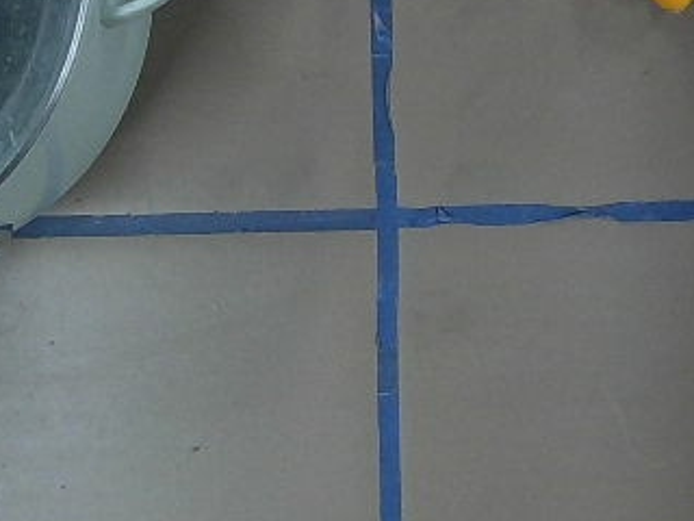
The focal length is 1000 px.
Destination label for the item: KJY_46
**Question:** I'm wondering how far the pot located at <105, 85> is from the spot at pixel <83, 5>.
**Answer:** 2.0 inches

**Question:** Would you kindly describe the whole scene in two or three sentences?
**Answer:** A plain greyish-brown surface is divided into four sections by two crossing strips of blue tape. A pale, rounded pot with a see-through lid and a handle is partly visible in the upper left corner. A small part of an orange-yellow object peeks in at the upper right, and the lower sections are empty apart from a few tiny dark specks.

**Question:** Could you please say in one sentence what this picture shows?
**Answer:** The picture shows a greyish-brown surface marked with a cross of blue tape, with part of a pale pot with a clear lid at the upper left and a bit of an orange-yellow object at the upper right.

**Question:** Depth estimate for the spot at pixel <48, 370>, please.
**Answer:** 18.8 inches

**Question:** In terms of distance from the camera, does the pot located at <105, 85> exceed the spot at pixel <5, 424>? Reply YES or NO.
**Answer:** NO

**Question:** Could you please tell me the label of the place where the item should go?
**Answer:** It is KJY_46.

